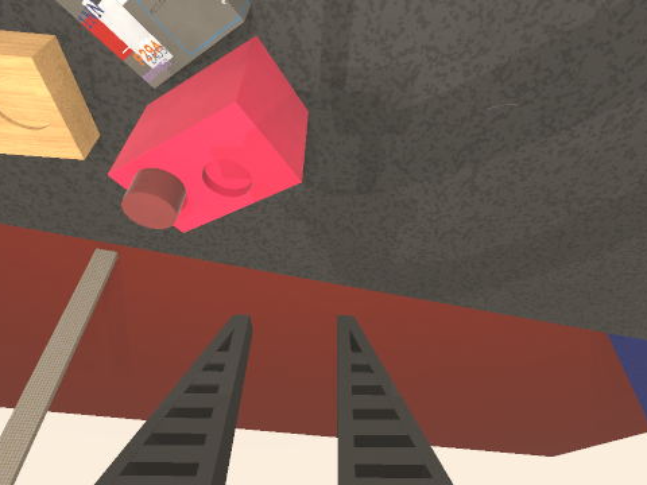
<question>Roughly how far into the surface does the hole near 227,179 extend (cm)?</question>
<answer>0.7</answer>
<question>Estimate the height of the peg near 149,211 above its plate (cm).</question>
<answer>2.1</answer>
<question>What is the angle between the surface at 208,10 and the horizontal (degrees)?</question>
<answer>16</answer>
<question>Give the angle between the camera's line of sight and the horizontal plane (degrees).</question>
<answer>39</answer>
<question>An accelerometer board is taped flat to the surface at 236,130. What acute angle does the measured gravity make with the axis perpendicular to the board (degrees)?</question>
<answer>0</answer>
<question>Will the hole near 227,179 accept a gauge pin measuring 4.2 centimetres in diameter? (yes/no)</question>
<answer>No</answer>
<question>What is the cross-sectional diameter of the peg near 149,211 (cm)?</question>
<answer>3.1</answer>
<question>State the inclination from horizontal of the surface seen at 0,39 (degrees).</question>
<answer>90</answer>
